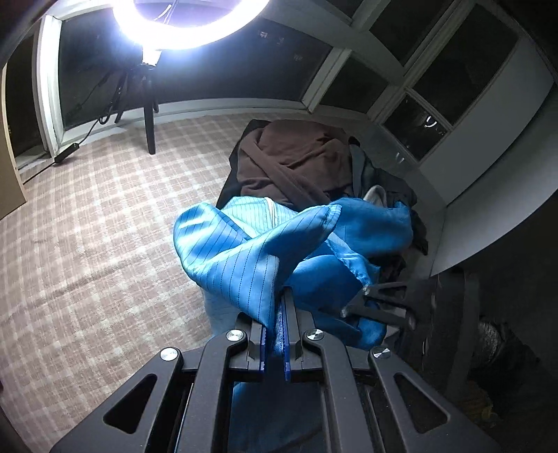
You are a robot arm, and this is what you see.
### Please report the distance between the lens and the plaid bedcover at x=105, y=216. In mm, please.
~274 millimeters

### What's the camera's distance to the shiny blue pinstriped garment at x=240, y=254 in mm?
~104 millimeters

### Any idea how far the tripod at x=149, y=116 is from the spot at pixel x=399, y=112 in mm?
~1484 millimeters

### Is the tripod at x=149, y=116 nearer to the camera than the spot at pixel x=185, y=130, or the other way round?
The tripod at x=149, y=116

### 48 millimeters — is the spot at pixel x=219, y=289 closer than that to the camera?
No

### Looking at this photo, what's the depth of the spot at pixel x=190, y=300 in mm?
~275 millimeters

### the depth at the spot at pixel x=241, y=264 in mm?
~102 millimeters

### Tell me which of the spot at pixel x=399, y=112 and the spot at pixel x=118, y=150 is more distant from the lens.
The spot at pixel x=399, y=112

